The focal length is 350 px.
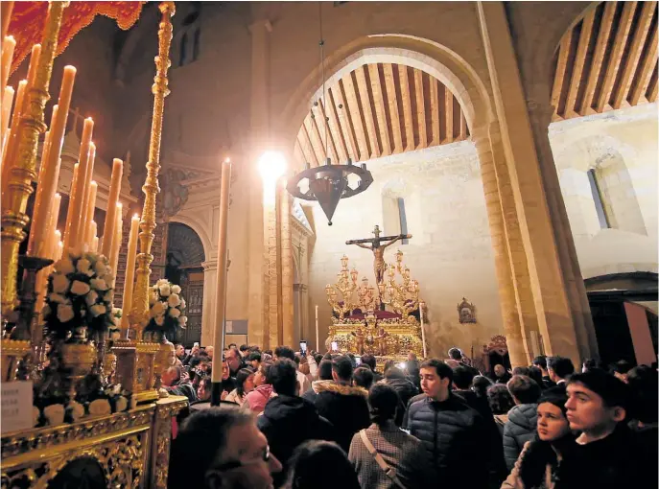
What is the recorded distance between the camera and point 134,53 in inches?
432

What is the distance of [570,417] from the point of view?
1432mm

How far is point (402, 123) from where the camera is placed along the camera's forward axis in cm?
1258

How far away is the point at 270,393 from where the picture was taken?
267 cm

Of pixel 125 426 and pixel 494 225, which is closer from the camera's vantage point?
pixel 125 426

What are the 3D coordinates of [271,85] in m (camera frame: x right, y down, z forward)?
(-1.44, -3.98, 8.67)

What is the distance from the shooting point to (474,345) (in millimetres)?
10734

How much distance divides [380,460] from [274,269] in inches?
246

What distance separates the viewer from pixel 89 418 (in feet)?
3.28

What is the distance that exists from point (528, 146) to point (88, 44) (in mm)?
11415

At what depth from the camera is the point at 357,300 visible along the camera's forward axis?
1201 cm

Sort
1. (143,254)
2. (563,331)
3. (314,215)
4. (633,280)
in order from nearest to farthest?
(143,254), (563,331), (633,280), (314,215)

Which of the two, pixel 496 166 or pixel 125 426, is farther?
pixel 496 166

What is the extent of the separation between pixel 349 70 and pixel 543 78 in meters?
4.23

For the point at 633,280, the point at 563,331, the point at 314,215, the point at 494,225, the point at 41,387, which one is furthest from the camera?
the point at 314,215

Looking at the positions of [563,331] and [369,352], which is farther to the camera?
[369,352]

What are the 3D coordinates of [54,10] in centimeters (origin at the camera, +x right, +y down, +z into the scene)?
(-101, -86, 126)

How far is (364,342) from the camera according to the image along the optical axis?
794cm

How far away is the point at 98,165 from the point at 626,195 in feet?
48.5

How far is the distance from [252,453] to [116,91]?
12493mm

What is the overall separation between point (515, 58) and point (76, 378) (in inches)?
336

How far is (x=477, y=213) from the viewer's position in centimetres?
1170

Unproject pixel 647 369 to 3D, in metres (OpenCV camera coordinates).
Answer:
(2.10, 0.83, 2.29)
